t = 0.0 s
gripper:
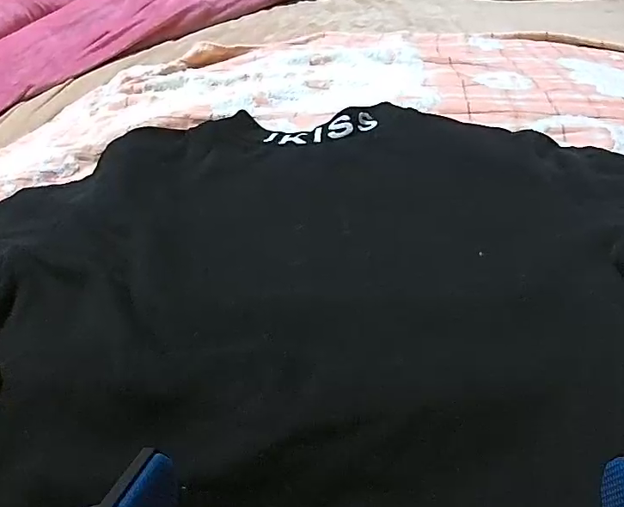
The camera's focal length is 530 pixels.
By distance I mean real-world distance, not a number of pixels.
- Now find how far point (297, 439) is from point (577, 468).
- 4 inches
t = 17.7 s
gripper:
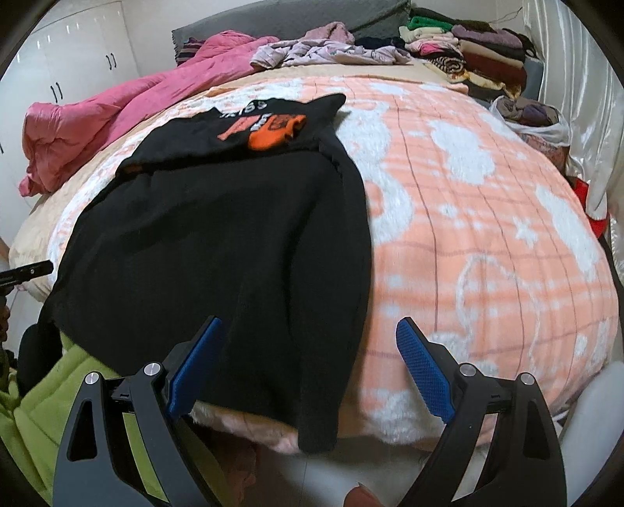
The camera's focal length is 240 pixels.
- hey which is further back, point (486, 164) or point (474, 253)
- point (486, 164)
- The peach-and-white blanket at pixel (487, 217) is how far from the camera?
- 7 inches
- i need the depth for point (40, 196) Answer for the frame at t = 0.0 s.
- 16 inches
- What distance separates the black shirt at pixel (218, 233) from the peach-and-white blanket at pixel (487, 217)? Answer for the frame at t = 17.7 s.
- 9 inches
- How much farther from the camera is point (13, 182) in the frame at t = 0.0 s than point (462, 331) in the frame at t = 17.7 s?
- 13 inches
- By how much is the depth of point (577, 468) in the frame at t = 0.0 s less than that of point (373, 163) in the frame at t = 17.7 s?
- 2 inches
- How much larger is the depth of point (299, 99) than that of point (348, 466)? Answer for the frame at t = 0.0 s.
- 13 inches
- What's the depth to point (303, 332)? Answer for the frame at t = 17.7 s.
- 5 inches
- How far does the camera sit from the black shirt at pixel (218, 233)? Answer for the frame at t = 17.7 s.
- 7 inches
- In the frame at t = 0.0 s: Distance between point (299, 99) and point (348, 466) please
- 16 inches
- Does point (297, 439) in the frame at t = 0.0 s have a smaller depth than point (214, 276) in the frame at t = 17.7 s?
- nope
